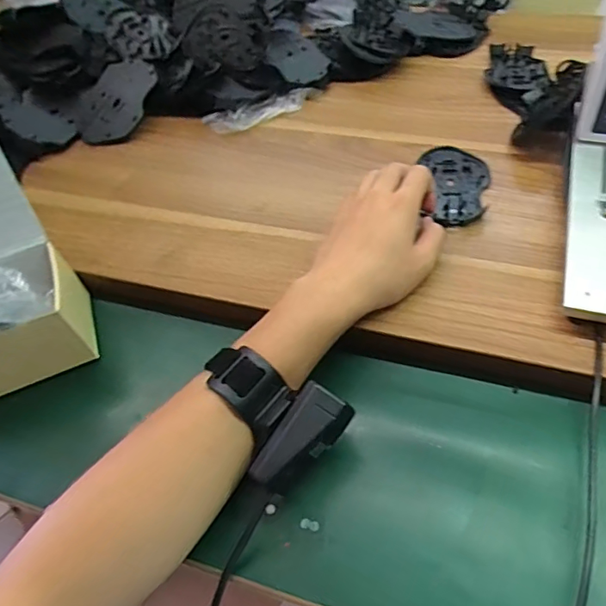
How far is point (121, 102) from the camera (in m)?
0.588
